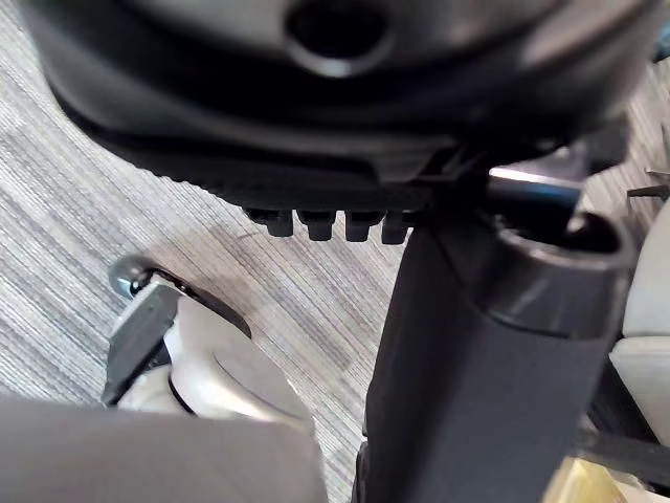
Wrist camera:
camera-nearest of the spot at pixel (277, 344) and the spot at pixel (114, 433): the spot at pixel (114, 433)
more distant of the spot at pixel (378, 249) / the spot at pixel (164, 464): the spot at pixel (378, 249)
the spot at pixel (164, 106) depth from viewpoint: 4.5 cm
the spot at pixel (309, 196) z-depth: 6.4 cm
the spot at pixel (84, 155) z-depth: 44.9 cm
